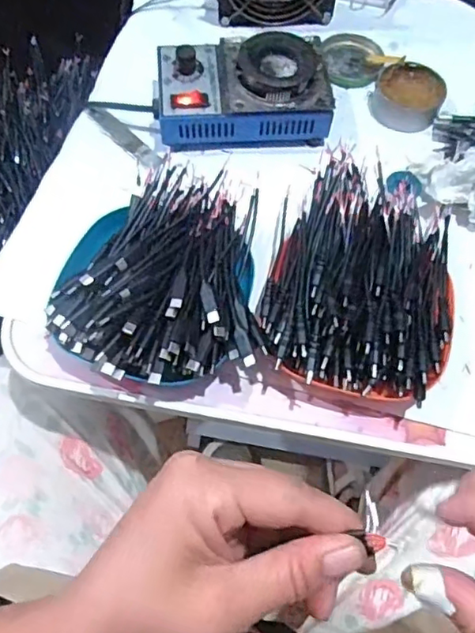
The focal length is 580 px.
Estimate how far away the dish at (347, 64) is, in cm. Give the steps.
Edge pixels: (320, 53), (383, 53)
True span ≈ 6.3 cm
Span in pixels = 383 - 320 = 63 px
Depth = focal length · true span / span in pixels = 580 · 6.3 / 63 = 58.0 cm
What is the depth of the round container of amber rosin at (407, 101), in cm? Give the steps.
Edge pixels: (369, 96), (446, 96)
True span ≈ 7.3 cm
Span in pixels = 446 - 369 = 77 px
Depth = focal length · true span / span in pixels = 580 · 7.3 / 77 = 55.0 cm
